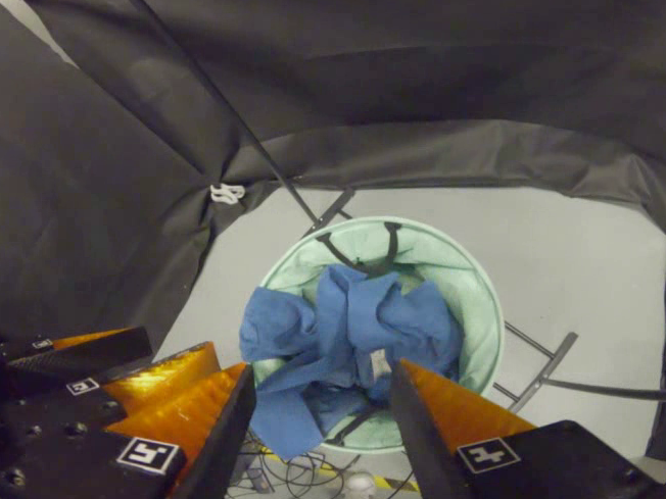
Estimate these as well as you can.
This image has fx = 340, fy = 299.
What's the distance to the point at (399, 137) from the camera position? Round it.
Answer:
Seen from the camera, the point at (399, 137) lies at a depth of 77 cm.
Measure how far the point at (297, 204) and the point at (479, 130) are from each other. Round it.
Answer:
The real-world distance between the point at (297, 204) and the point at (479, 130) is approximately 60 cm.
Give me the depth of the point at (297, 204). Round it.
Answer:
The camera sees the point at (297, 204) at a depth of 104 cm.
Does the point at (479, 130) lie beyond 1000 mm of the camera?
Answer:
no
